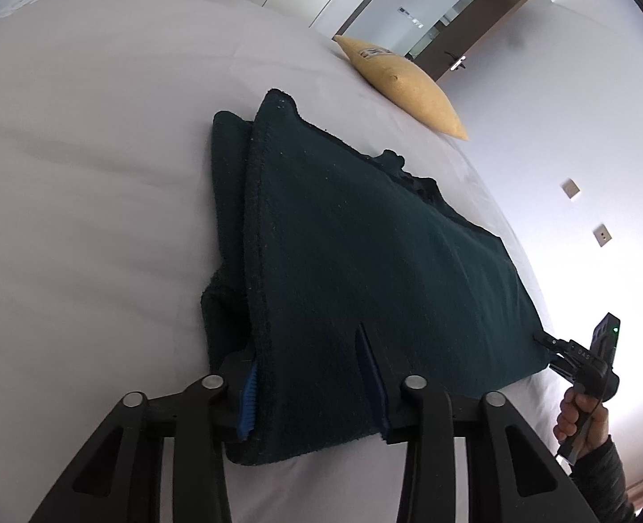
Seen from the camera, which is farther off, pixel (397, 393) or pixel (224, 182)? Pixel (224, 182)
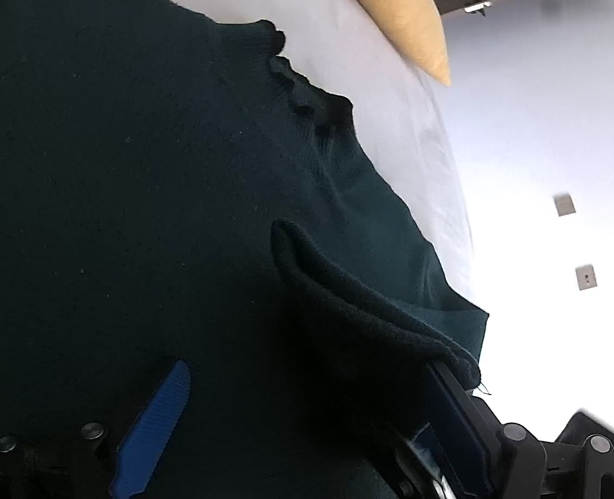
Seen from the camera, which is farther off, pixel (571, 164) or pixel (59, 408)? Pixel (571, 164)
